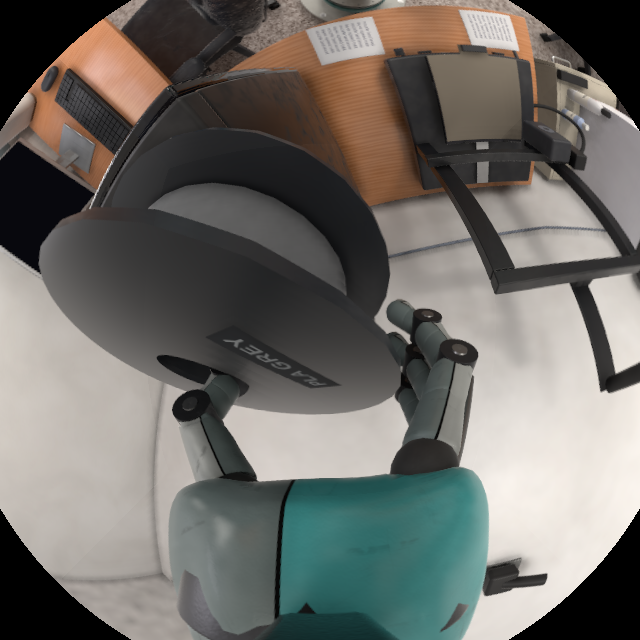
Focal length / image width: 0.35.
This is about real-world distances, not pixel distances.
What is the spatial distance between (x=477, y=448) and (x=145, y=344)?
0.49m

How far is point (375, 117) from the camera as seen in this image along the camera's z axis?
39.2cm

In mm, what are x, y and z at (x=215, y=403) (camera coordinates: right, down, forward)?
(-43, 34, 81)

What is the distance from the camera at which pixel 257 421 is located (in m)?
0.52

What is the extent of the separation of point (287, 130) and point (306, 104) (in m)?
0.21

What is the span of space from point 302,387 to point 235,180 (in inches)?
3.73

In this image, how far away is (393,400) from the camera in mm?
414

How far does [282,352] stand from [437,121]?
618 millimetres

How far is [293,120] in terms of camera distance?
0.672ft

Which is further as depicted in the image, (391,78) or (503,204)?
(503,204)

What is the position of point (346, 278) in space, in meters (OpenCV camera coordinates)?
(0.015, -0.023, 0.123)

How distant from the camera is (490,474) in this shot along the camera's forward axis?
10.19 inches

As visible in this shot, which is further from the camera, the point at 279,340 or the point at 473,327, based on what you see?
the point at 473,327

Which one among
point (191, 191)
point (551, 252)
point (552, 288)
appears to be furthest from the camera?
point (551, 252)

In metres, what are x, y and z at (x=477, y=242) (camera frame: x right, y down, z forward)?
(0.222, -0.109, 0.248)

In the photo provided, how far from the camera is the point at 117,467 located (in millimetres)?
467

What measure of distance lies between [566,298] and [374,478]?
0.64 m

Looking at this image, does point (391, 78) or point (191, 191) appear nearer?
point (191, 191)

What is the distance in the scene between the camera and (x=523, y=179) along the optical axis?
37.6 centimetres

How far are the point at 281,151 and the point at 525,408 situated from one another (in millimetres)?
519

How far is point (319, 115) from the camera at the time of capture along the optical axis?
0.35 m

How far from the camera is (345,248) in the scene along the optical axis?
0.344ft

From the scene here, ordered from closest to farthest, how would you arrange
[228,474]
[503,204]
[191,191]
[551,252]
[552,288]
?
[228,474] < [191,191] < [552,288] < [551,252] < [503,204]
